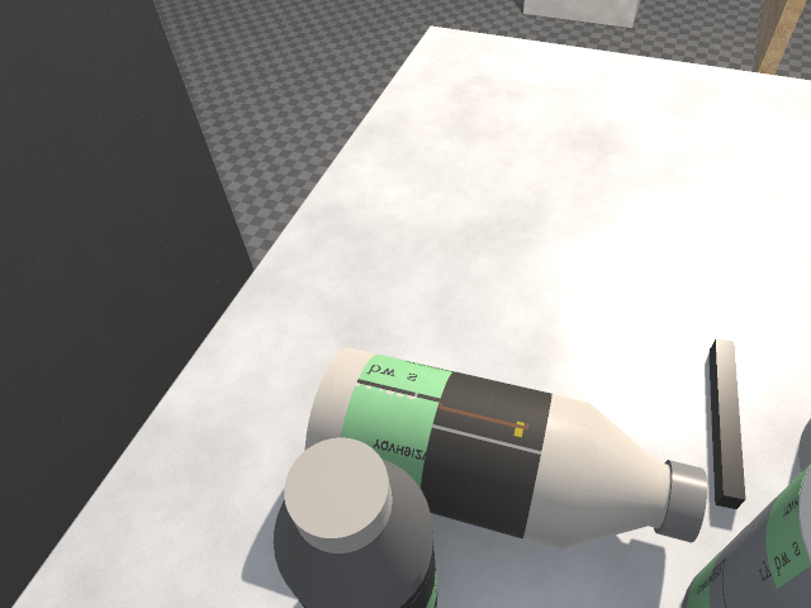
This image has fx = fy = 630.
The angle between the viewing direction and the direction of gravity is 39°.
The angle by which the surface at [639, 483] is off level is 34°.
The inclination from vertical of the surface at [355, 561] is 30°.
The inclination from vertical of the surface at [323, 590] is 30°.
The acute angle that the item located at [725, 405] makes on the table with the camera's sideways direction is 75°.
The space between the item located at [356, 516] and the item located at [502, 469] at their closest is 0.5 centimeters.
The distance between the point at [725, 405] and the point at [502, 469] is 13.2 centimeters.
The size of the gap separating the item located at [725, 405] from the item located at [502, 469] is 2.0 centimeters.
